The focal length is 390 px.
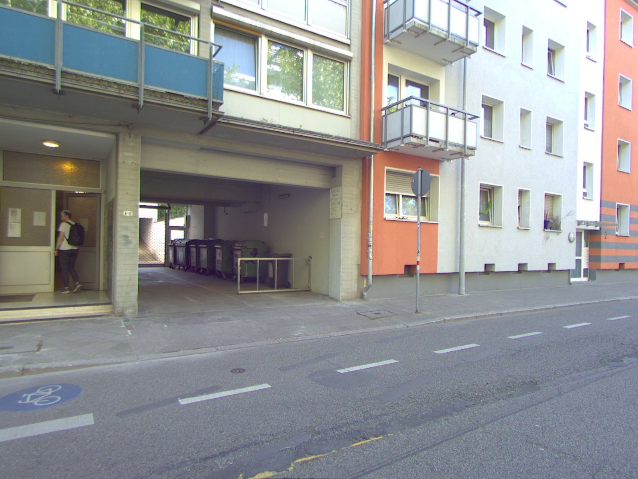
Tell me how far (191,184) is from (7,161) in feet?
17.9

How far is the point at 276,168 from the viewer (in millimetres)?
9723

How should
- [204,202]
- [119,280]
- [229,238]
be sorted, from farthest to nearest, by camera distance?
1. [204,202]
2. [229,238]
3. [119,280]

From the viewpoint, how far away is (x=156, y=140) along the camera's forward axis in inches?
318

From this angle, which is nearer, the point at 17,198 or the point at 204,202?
the point at 17,198

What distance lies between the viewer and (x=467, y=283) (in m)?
12.9

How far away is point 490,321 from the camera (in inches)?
327

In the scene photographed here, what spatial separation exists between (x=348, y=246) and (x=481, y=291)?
16.4 ft

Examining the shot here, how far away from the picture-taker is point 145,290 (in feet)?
32.8

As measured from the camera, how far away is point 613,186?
60.0ft

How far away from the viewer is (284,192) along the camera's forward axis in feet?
41.7

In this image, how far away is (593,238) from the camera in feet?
57.4

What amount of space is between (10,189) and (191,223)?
1209 cm

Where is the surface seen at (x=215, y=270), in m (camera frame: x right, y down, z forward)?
(-4.04, 1.15, 15.10)

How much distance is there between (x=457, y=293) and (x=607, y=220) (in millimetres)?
10461

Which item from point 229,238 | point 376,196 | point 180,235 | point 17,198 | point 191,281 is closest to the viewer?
point 17,198

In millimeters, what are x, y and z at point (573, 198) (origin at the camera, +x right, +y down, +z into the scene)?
(10242, -1598, 16443)

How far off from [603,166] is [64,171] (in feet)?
66.4

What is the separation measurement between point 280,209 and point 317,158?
145 inches

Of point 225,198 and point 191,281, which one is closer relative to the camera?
point 191,281

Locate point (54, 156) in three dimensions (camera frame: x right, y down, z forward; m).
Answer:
(-6.08, -1.82, 8.70)

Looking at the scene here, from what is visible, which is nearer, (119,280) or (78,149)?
(119,280)

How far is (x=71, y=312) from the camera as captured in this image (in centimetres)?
704
